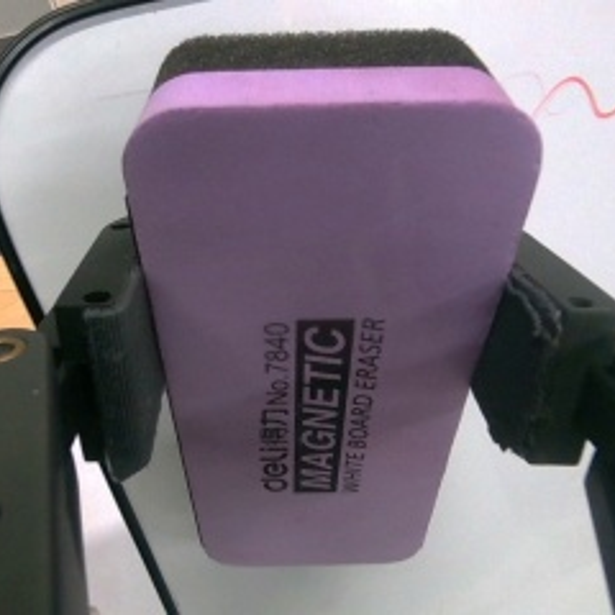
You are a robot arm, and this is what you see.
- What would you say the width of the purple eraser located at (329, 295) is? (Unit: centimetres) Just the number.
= 5.7
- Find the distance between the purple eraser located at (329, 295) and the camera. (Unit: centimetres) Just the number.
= 9.1
